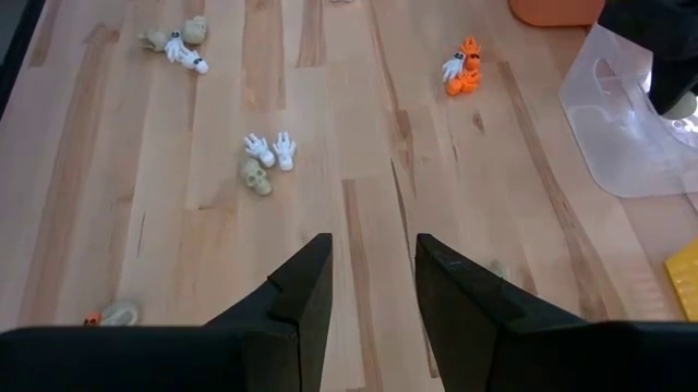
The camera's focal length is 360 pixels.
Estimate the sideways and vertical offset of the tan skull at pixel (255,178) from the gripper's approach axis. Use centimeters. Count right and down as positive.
-8.4, 3.3
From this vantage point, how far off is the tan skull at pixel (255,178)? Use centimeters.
28.5
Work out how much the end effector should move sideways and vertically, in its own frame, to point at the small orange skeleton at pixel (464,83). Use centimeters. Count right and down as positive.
9.6, -3.7
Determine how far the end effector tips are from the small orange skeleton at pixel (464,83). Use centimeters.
26.5
